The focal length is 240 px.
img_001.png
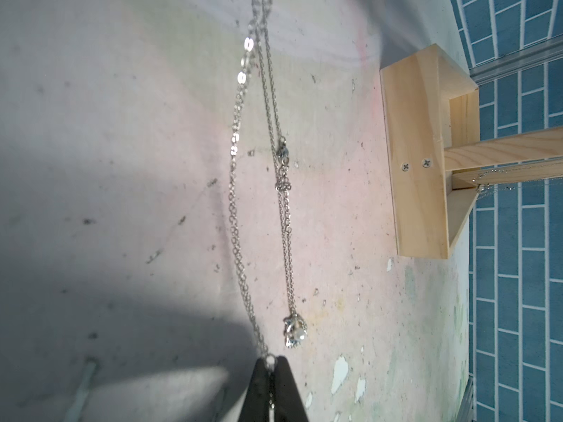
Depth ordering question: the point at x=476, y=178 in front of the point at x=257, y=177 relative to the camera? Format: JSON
{"answer": false}
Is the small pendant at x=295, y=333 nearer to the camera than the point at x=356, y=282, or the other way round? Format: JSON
{"answer": "small pendant at x=295, y=333"}
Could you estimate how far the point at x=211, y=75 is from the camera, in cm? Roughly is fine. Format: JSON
{"answer_cm": 9}
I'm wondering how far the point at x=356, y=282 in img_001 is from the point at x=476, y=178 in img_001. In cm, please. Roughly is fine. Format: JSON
{"answer_cm": 35}
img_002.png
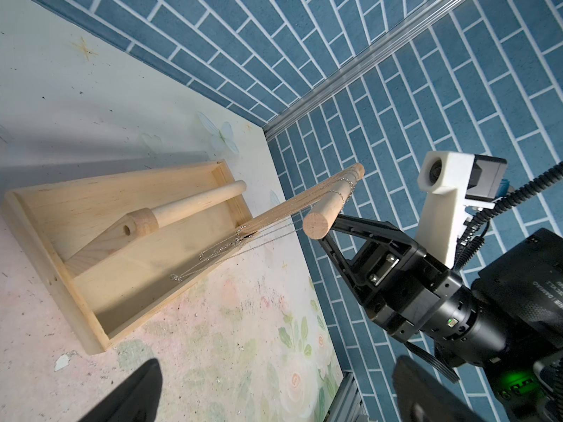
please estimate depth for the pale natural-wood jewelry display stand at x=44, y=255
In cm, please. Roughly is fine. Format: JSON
{"answer_cm": 20}
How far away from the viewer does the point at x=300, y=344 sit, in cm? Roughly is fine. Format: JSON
{"answer_cm": 50}
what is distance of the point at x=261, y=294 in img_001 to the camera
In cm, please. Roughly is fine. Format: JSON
{"answer_cm": 10}
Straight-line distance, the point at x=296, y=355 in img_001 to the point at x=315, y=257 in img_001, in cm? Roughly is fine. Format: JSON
{"answer_cm": 5}
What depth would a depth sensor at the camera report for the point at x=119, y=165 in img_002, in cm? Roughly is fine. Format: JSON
{"answer_cm": 32}
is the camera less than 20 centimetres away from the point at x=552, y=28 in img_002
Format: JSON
{"answer": false}
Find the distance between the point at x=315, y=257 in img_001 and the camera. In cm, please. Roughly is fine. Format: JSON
{"answer_cm": 13}
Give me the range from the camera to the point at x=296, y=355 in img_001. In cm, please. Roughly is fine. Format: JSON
{"answer_cm": 12}
